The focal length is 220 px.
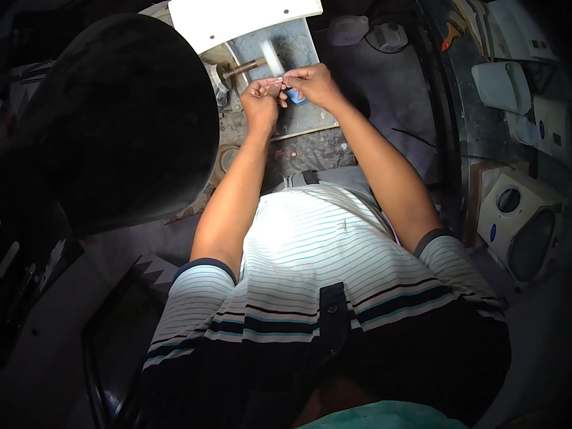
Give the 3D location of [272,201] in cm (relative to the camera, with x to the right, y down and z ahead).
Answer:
(-2.5, -2.4, 40.5)

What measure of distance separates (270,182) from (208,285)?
1.360 ft

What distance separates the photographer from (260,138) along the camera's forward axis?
1.316ft

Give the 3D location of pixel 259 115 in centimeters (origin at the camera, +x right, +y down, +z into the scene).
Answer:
(-4.8, -19.0, 38.9)

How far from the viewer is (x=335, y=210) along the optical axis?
33.4cm

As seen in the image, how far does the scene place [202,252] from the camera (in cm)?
34.2

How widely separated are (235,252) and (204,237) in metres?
0.059

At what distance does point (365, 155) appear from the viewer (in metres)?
0.369

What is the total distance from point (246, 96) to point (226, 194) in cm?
20.3

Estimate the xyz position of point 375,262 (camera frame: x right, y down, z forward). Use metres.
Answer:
(0.111, 0.058, 0.252)

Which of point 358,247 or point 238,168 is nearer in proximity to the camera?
point 358,247

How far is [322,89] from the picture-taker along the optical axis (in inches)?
13.69

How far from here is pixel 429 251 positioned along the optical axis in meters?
0.260

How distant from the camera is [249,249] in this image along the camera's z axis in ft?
1.065

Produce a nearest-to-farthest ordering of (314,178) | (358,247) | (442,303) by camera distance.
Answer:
1. (442,303)
2. (358,247)
3. (314,178)

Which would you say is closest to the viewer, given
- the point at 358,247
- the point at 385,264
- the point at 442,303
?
the point at 442,303

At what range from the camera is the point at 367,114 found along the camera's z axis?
3.728ft

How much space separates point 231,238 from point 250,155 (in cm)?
15.5

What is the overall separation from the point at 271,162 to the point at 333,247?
378 mm

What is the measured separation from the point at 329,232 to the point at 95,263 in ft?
9.295

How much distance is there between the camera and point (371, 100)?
110.4 centimetres

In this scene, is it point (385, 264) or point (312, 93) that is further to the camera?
point (312, 93)

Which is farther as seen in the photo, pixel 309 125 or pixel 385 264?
pixel 309 125
